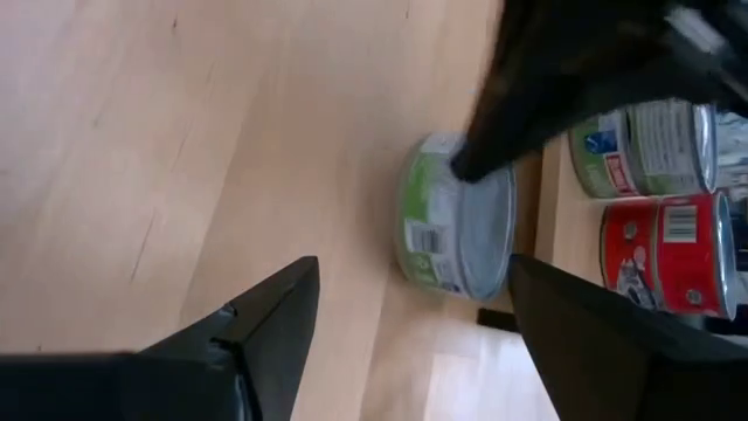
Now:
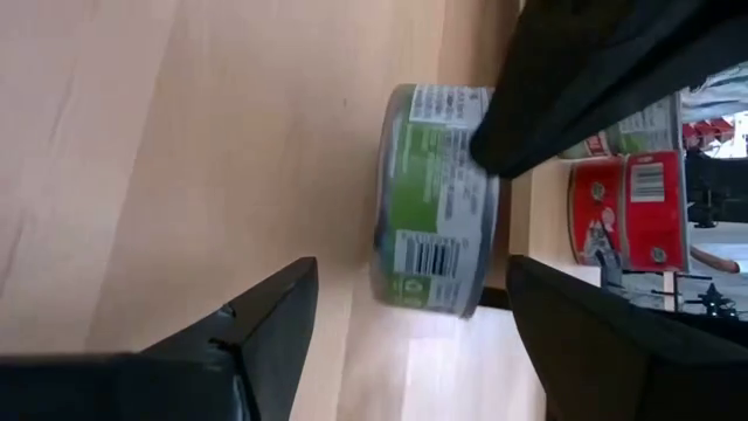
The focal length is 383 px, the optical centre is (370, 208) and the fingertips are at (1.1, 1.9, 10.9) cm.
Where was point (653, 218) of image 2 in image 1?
[687, 259]
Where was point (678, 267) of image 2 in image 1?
[716, 310]
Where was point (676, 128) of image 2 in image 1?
[700, 171]
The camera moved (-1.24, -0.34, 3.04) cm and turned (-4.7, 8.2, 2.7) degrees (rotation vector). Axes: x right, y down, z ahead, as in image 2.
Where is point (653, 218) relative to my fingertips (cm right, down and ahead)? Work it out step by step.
In image 1: (687, 259)
Lens distortion: small
Without the rotation = (687, 259) rotated by (4.7, -8.2, -2.7) degrees = (604, 212)
Shift in x = 604 - 653 = -49 px
Pixels from centre = 604 - 370 = 234 px
Depth = (focal length * move right - pixels from centre * move ahead) / shift = (383 * (-1.24) - 234 * 3.04) / (-49) = (-474.92 - 711.36) / (-49) = -1186.28 / (-49) = 24.2 cm
Right of the camera ≈ 18.1 cm
Down from the camera ≈ 0.6 cm
Offset = (right, down, depth) - fingertips = (18.1, 0.6, 24.2) - (1.1, 1.9, 10.9) = (17.0, -1.3, 13.3) cm
If I closed now, would that point be between the fingertips? no
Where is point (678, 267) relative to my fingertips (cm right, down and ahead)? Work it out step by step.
In image 1: (716, 310)
Lens distortion: small
Without the rotation = (716, 310) rotated by (4.7, -8.2, -2.7) degrees = (626, 255)
Shift in x = 626 - 678 = -52 px
Pixels from centre = 626 - 370 = 256 px
Depth = (focal length * move right - pixels from centre * move ahead) / shift = (383 * (-1.24) - 256 * 3.04) / (-52) = (-474.92 - 778.24) / (-52) = -1253.16 / (-52) = 24.1 cm
Right of the camera ≈ 19.7 cm
Down from the camera ≈ 3.7 cm
Offset = (right, down, depth) - fingertips = (19.7, 3.7, 24.1) - (1.1, 1.9, 10.9) = (18.6, 1.8, 13.2) cm
If I closed now, would that point be between the fingertips? no
